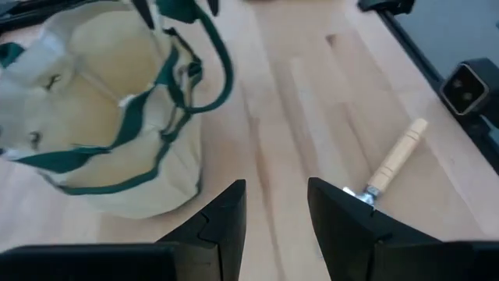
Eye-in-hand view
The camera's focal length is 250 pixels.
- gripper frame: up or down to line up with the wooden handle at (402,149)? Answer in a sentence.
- In the gripper's frame, the vertical direction toward the wooden handle at (402,149) is down.
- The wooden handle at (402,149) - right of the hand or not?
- yes
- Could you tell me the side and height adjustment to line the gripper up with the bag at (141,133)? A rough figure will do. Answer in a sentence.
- Slide 0.09 meters to the left and 0.00 meters up.
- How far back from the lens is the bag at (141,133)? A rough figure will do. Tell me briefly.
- Somewhere near 0.18 meters.
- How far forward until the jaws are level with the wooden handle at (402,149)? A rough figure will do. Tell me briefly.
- 0.15 meters from the fingertips.
